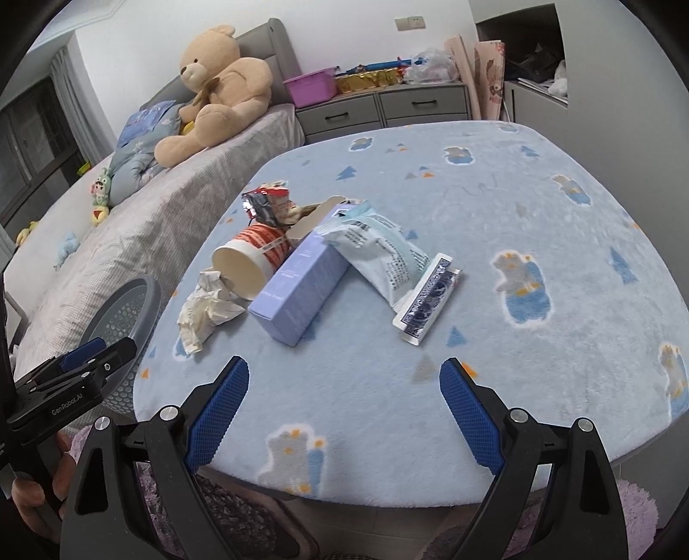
> How wide must the gripper open to fit around the crinkled white-and-teal plastic packet seen at (379, 254)?
2.2 in
> Depth to the blue-patterned flat pack seen at (426, 300), please.
8.0 in
> I want to know how far the crinkled white-and-teal plastic packet seen at (379, 254) is from the camera.
8.7 in
